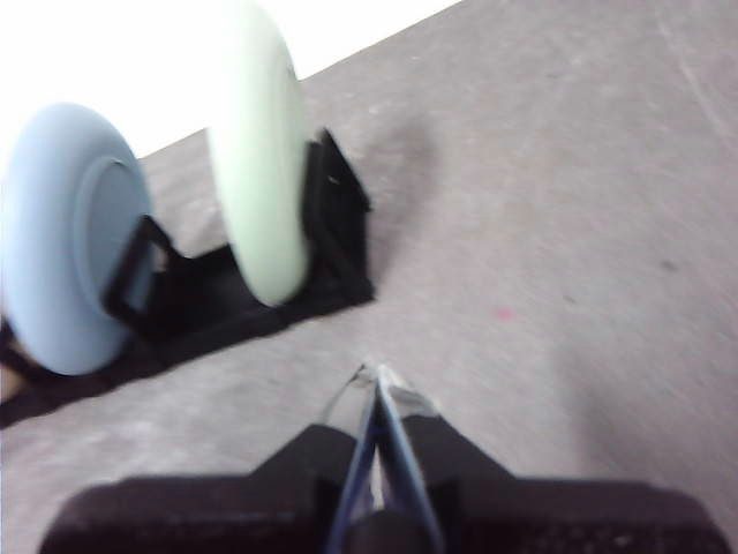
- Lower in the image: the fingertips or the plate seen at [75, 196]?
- The fingertips
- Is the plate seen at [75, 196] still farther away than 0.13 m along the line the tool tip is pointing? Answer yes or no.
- Yes
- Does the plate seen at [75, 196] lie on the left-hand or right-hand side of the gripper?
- Left
